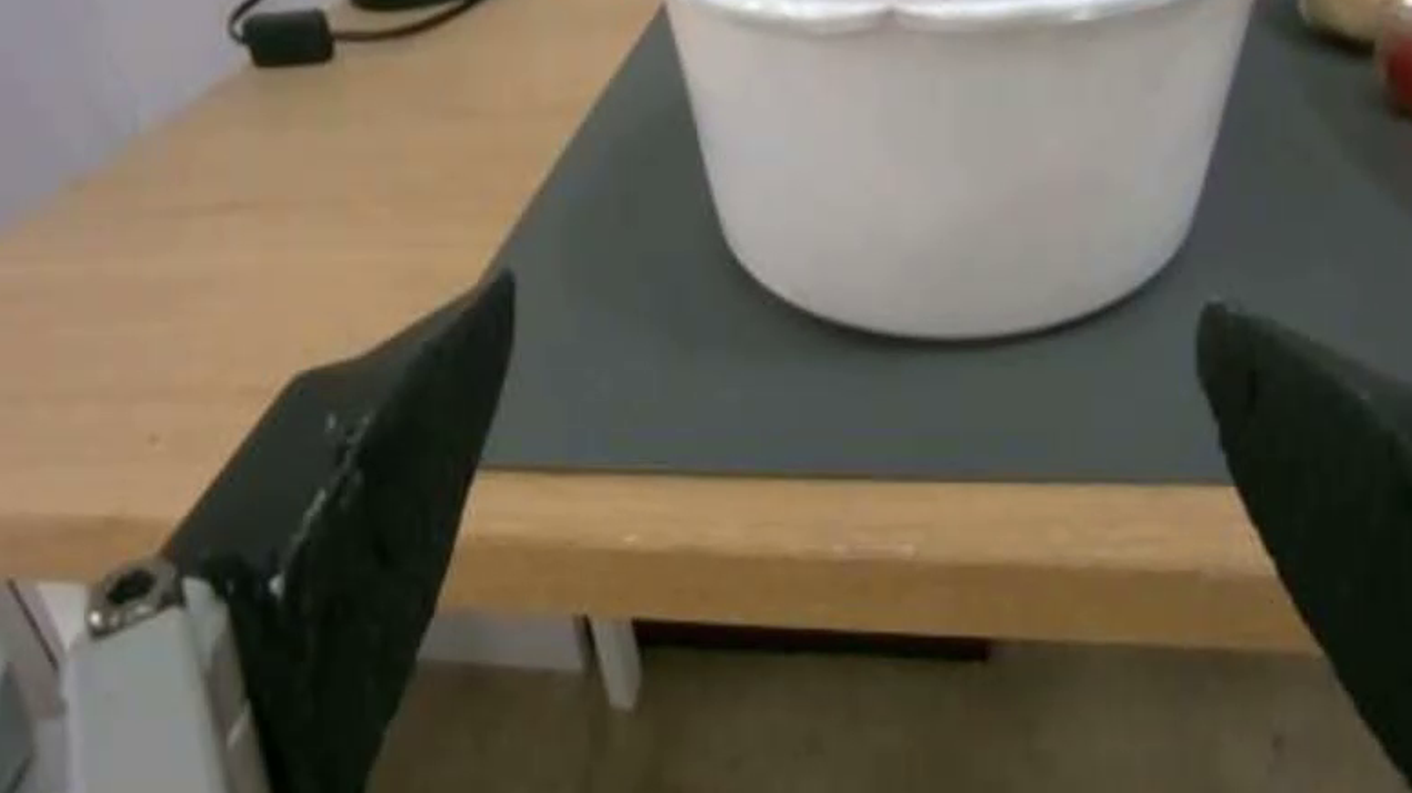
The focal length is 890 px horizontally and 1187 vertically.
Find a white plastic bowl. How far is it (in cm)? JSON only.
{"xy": [973, 73], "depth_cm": 23.2}
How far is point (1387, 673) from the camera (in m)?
0.09
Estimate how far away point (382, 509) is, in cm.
8.9
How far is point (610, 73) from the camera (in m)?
0.50
